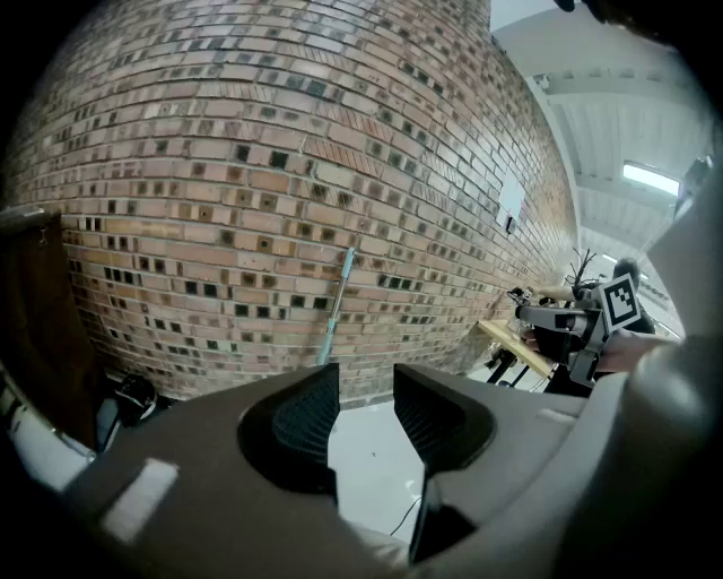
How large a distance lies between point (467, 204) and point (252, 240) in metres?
0.852

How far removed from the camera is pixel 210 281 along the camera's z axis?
440mm

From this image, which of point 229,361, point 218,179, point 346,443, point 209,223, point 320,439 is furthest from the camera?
point 346,443

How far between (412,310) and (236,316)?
75.0 cm

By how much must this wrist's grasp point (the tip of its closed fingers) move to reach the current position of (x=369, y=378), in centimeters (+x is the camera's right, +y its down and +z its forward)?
(2.9, 50.1, 83.5)

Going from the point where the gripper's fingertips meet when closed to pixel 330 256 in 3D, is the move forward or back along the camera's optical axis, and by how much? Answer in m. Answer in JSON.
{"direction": "forward", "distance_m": 0.445}

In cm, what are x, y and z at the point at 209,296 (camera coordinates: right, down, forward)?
(-51.5, 3.8, 45.6)

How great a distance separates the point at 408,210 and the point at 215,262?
26.33 inches

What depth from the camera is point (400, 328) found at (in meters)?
0.837

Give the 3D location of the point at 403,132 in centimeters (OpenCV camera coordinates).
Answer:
(13.3, -50.7, 44.6)

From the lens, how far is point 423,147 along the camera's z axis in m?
0.488

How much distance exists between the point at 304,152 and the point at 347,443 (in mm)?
1380

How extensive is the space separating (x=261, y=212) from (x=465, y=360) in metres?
1.858

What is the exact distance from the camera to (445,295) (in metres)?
0.858

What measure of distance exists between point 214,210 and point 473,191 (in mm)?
987

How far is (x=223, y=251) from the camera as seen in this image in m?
0.424

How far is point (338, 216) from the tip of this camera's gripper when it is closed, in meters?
0.489

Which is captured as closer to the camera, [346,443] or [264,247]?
[264,247]

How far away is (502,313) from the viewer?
130.1 centimetres

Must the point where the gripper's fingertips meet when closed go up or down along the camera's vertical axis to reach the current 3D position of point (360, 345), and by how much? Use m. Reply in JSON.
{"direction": "down", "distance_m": 0.234}

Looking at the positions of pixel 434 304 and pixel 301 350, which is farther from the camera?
pixel 434 304

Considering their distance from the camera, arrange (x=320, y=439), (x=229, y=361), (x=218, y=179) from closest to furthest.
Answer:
(x=320, y=439) → (x=218, y=179) → (x=229, y=361)

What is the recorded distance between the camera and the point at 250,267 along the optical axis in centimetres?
47.5

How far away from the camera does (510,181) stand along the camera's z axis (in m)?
0.691

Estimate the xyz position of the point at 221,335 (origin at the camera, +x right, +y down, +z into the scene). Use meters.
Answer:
(-0.535, 0.188, 0.523)

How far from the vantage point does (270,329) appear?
1.928ft
